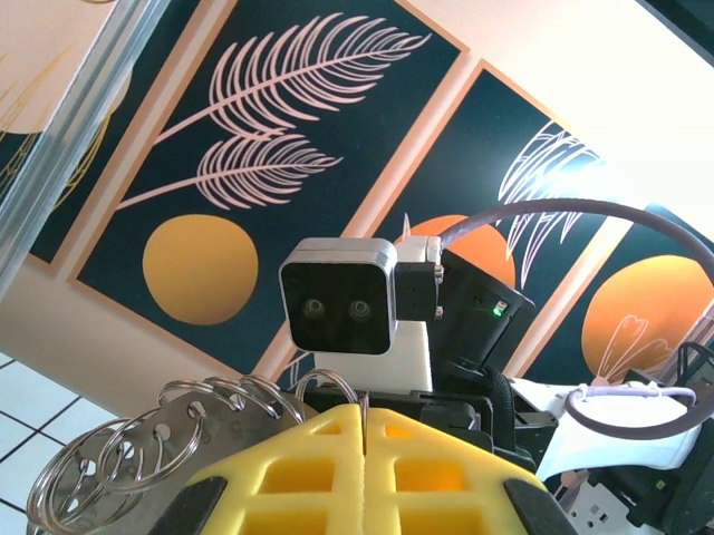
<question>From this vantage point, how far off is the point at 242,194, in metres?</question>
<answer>0.676</answer>
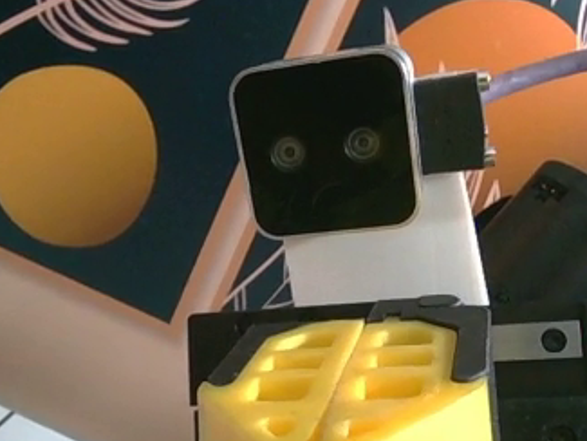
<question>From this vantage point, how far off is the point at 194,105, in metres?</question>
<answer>0.691</answer>
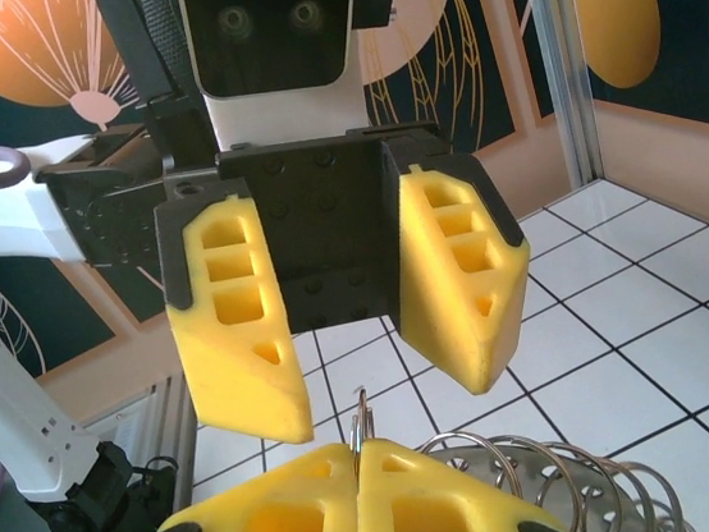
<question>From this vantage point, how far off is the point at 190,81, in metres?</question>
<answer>0.213</answer>
